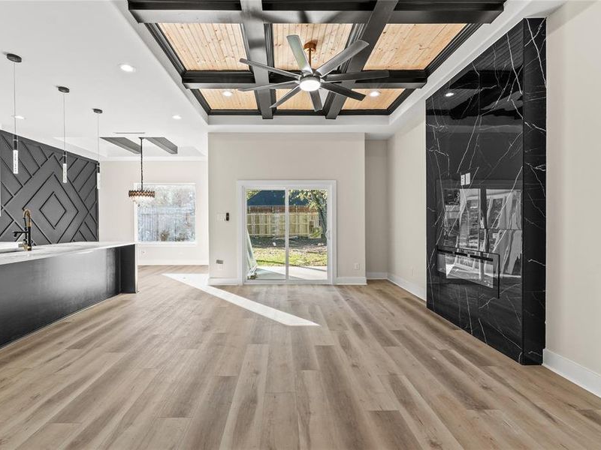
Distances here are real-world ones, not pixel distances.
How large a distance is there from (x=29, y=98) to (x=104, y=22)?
2496mm

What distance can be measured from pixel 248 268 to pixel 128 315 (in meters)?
2.50

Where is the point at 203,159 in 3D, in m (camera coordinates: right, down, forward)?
(-2.73, -1.85, 9.05)

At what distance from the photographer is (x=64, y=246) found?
4500 mm

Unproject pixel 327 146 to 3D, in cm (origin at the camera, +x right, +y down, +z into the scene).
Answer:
(51, -152, 631)

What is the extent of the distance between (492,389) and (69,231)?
28.7 ft

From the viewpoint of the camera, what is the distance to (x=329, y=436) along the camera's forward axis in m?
1.84

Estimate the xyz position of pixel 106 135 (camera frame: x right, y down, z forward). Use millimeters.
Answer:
(-3819, -1762, 6241)

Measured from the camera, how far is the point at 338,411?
2.09 metres

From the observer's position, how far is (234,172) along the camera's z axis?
6224mm

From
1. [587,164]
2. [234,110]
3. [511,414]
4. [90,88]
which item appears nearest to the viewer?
[511,414]

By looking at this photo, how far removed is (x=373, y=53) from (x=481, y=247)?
2.56 metres

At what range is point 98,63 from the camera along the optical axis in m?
3.37

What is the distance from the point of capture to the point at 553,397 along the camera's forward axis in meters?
2.31

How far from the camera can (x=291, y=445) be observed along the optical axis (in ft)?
5.75

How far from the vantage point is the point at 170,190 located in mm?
9103

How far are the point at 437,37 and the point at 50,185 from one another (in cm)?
780

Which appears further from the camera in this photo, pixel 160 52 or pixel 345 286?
pixel 345 286

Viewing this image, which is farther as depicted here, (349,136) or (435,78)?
(349,136)

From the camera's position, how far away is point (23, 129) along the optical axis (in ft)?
18.5

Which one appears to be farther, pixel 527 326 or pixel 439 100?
pixel 439 100

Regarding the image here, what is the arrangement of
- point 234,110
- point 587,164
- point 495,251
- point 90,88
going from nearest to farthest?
point 587,164 → point 495,251 → point 90,88 → point 234,110

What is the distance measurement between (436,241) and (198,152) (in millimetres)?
6438
